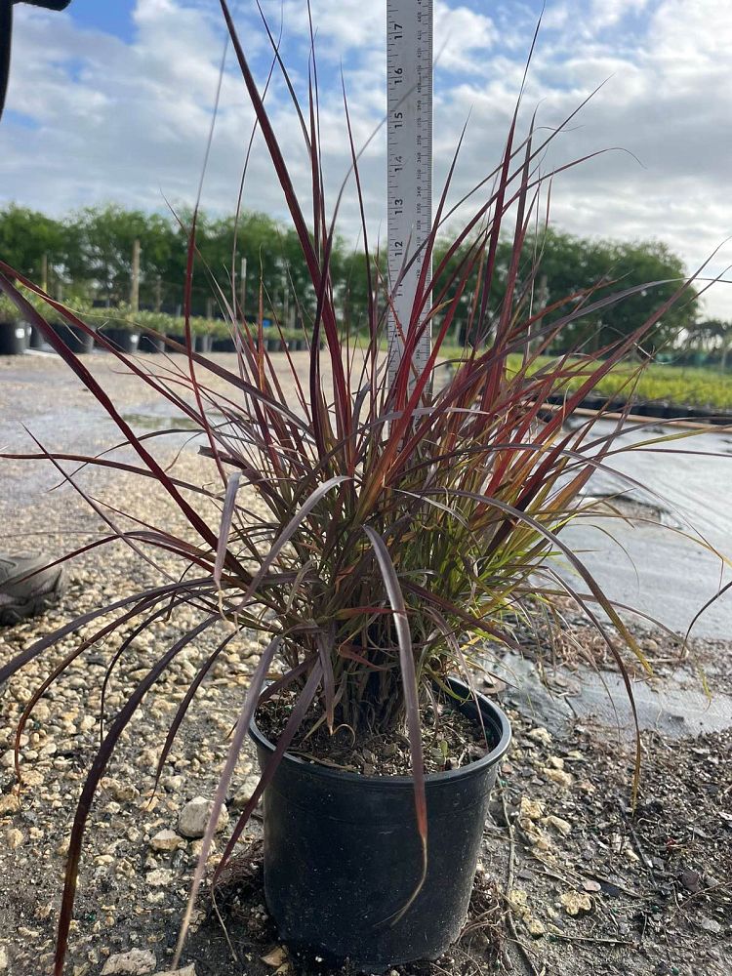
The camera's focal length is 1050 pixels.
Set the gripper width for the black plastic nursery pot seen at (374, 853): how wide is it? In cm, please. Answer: Approx. 18.7 centimetres.
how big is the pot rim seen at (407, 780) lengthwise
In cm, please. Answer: Approx. 15.8 centimetres.
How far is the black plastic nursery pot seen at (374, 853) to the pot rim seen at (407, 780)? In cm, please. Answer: Approx. 6.5 centimetres.
